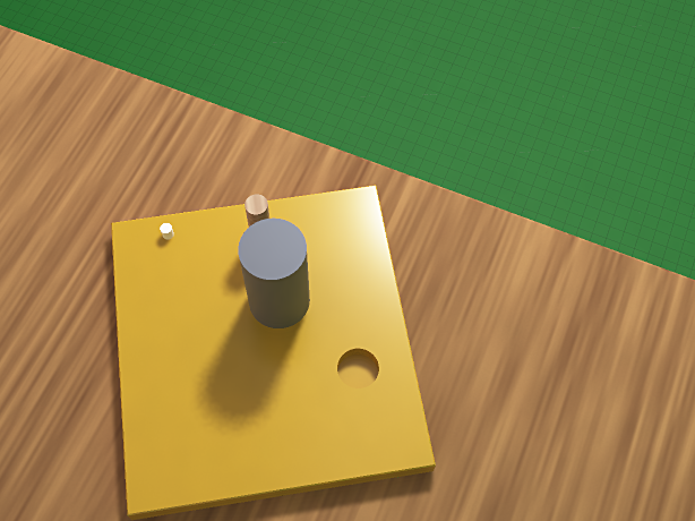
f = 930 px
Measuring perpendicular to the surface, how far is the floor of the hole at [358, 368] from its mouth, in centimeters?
0.8 cm
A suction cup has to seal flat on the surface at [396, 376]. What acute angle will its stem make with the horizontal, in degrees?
90 degrees
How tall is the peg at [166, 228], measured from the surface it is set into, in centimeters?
0.7 cm
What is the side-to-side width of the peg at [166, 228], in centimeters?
0.5 cm
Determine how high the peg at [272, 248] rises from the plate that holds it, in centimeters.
5.4 cm
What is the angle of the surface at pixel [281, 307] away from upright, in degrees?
0 degrees
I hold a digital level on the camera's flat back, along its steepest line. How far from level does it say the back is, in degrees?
25 degrees
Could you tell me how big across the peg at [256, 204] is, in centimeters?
1.0 cm
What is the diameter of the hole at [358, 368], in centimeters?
1.9 cm
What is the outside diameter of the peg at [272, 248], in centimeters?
2.8 cm
